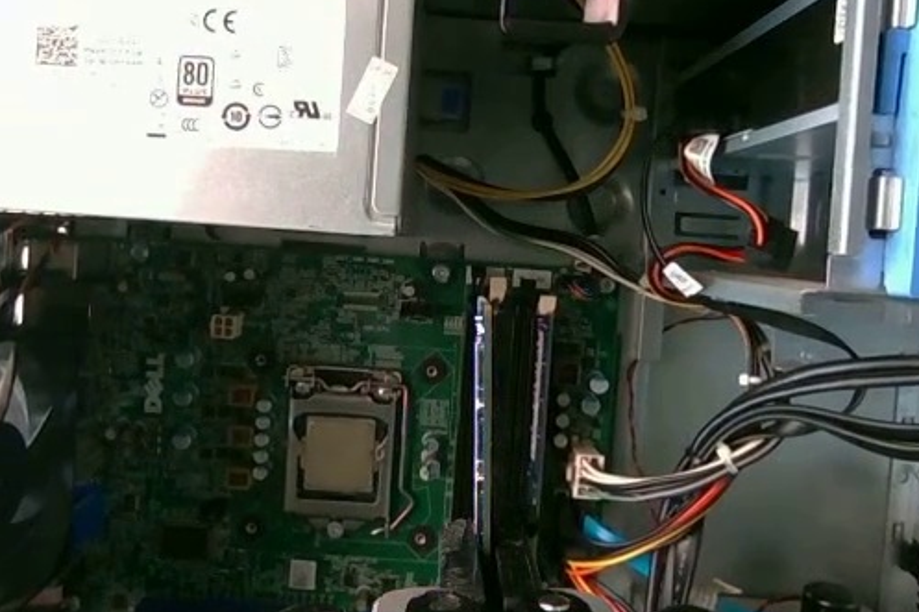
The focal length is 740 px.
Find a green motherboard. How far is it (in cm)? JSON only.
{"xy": [276, 387], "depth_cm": 32.1}
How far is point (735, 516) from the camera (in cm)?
34.9
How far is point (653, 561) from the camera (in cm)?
28.2
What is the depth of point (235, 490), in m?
0.323
